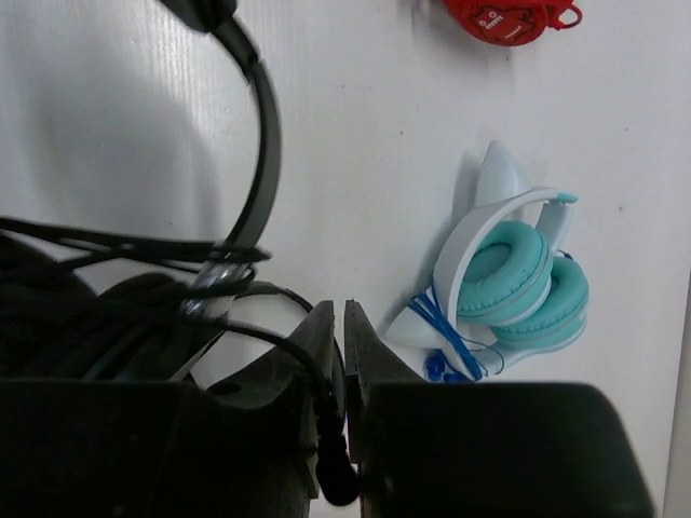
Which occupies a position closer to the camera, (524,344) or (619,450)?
(619,450)

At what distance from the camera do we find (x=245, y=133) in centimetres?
27.6

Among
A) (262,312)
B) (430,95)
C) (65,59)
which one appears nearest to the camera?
(65,59)

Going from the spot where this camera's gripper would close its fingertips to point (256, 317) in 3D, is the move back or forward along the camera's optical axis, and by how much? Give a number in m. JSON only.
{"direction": "forward", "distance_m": 0.149}

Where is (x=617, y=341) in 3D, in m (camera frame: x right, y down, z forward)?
(0.300, 0.098, 0.481)

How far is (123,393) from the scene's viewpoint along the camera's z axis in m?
0.034

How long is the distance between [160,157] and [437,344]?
23.3 centimetres

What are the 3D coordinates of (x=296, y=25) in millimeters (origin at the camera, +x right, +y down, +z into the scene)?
(-39, -153, 278)

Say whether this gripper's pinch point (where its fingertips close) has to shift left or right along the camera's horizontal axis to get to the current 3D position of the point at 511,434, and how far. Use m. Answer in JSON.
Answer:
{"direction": "right", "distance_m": 0.017}

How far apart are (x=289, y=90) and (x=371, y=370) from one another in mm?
244

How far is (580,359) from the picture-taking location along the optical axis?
0.459 meters

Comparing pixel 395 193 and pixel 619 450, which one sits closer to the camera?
pixel 619 450

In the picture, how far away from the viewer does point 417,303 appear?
320mm

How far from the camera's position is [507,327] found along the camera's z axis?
332 mm

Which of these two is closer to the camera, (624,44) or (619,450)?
(619,450)

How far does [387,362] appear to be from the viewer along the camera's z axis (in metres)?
0.091

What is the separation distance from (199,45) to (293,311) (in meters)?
0.184

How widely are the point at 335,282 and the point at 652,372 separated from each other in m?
0.453

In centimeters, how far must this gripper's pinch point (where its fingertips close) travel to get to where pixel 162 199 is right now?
16.9

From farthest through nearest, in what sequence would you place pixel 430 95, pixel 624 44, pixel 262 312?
pixel 624 44 > pixel 430 95 > pixel 262 312

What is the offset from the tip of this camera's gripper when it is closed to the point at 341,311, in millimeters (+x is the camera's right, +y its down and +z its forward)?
(-4, 23, 177)

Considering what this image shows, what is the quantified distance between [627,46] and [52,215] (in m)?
0.508

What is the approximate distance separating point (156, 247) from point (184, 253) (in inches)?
0.43

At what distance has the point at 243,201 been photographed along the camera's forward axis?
0.926ft

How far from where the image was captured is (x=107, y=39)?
0.778ft

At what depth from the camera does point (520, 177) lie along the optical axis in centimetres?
31.7

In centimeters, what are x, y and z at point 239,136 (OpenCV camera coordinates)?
(-7.5, -7.8, 27.5)
